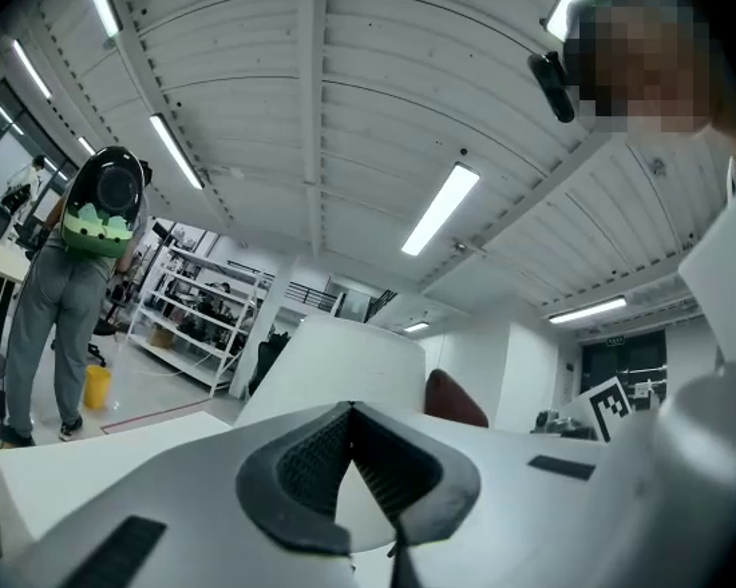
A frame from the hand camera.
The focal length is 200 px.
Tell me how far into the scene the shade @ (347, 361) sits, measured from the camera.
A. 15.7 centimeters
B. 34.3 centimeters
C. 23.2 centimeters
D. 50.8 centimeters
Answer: A.
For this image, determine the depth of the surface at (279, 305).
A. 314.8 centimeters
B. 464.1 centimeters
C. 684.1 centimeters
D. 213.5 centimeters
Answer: A.
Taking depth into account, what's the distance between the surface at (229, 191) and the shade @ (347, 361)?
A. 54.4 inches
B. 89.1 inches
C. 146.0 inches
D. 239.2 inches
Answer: C.
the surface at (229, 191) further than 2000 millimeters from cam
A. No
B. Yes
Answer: B.
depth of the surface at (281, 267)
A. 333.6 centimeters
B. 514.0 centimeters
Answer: A.
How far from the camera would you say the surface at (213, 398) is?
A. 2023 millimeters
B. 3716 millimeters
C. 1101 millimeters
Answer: A.
